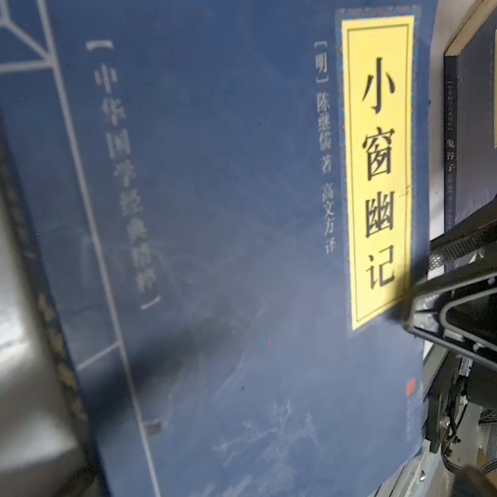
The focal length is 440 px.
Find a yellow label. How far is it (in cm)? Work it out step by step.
Position in the image: (377, 41)
Opposite edges: (378, 18), (378, 314)
Span in pixels = 314 - 18 = 296 px
Physical span: about 9.1 cm
Distance from the camera = focal length * physical span / span in pixels = 440 * 9.1 / 296 = 13.5 cm
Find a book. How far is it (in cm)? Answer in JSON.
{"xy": [197, 86], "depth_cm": 9.0}
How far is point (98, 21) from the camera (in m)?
0.073
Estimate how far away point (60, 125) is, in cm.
7.2
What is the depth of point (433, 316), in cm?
16.4
